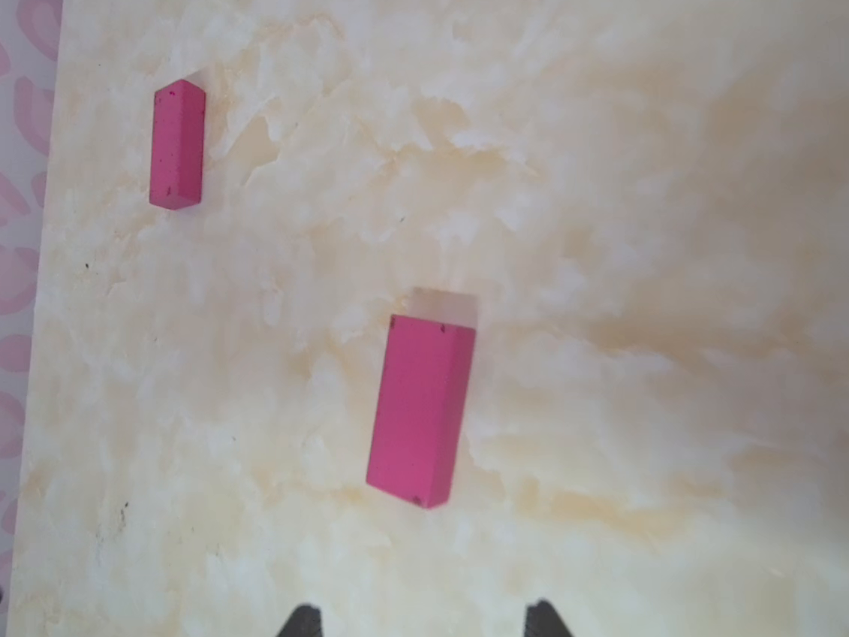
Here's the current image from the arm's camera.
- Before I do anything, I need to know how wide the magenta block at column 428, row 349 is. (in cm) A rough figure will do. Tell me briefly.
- Approximately 3 cm.
